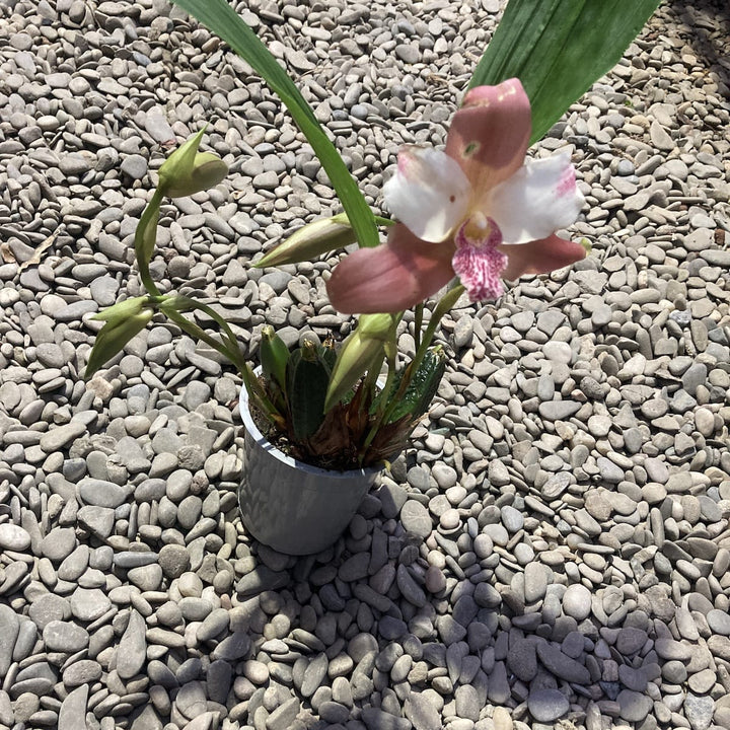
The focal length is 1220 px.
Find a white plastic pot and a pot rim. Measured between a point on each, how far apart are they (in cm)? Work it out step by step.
White plastic pot: pixel (295, 495), depth ≈ 82.4 cm
Pot rim: pixel (290, 458), depth ≈ 79.9 cm
Offset in the image plane ≈ 2.7 cm
Depth offset = 82.4 − 79.9 = 2.5 cm
Distance = √(offset in the image plane² + depth offset²) = √(2.7² + 2.5²) = 3.7 cm
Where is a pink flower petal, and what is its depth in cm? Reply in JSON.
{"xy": [390, 275], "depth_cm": 61.6}
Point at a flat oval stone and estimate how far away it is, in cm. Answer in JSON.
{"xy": [546, 705], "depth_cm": 86.4}
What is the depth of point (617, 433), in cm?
101.6
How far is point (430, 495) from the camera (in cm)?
95.0
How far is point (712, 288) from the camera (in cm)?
112.8
